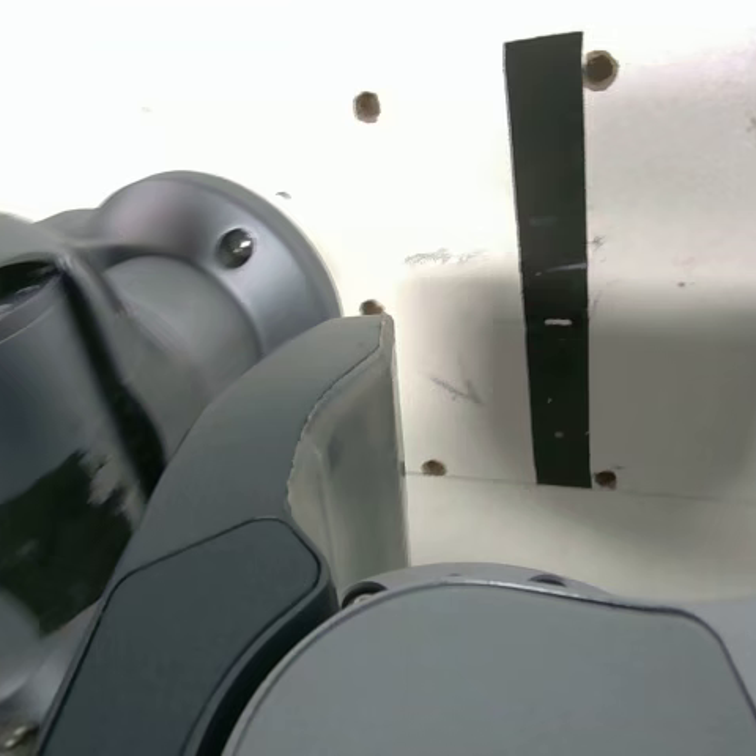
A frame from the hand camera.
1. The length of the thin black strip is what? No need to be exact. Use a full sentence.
At its longest, the thin black strip measures roughly 148 millimetres.
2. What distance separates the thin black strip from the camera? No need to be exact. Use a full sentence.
From the viewpoint of this photo, the thin black strip is 186 millimetres away.
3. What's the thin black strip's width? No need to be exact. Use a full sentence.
From the image, the width of the thin black strip is estimated at 19 millimetres.
